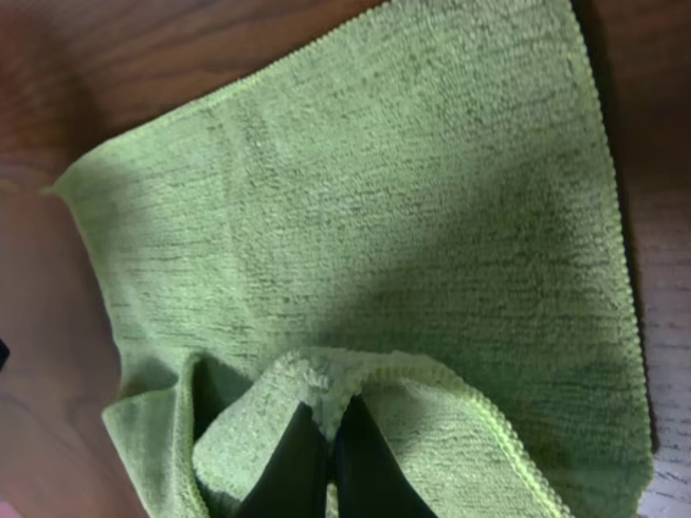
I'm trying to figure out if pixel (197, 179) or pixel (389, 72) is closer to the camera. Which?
pixel (389, 72)
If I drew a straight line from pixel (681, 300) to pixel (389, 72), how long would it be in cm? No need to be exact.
10 cm
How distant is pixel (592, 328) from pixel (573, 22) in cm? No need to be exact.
8 cm
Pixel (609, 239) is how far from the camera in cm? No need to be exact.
12 cm
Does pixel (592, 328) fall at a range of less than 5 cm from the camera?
no
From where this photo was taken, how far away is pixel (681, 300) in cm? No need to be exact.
12 cm
